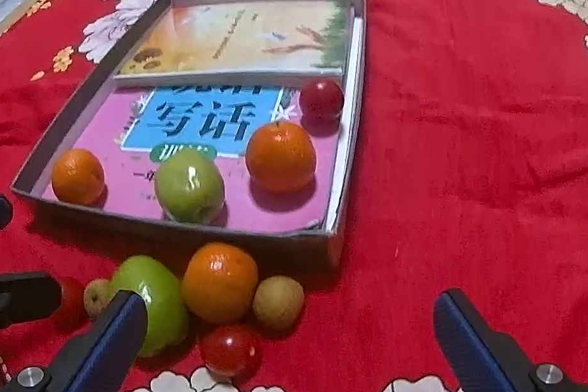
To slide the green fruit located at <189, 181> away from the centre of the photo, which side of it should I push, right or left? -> Right.
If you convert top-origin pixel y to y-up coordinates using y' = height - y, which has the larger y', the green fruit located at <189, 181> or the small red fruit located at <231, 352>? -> The green fruit.
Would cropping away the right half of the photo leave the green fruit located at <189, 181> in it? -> Yes.
